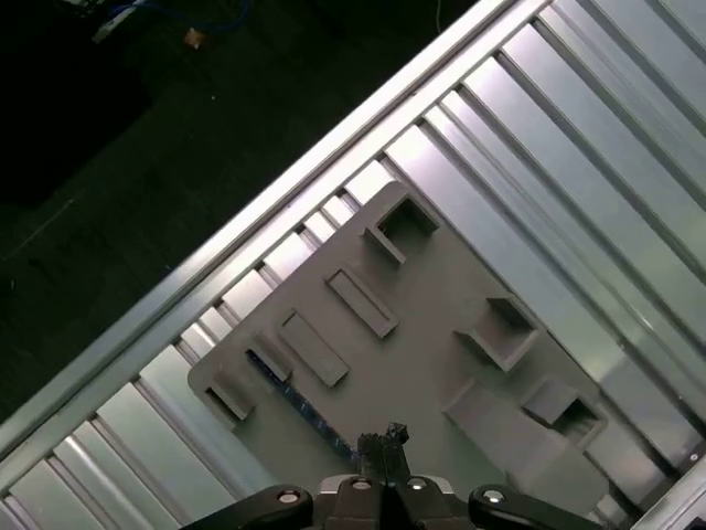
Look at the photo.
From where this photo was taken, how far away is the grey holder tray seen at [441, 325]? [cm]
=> 31.0 centimetres, roughly.
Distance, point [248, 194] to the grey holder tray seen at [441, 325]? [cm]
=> It comes to 92.5 centimetres.
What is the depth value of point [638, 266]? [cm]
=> 32.2 centimetres or so.
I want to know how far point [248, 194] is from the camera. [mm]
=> About 1140 millimetres.
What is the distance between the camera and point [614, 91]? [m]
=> Approximately 0.330 metres.
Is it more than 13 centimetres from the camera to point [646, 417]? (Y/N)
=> Y
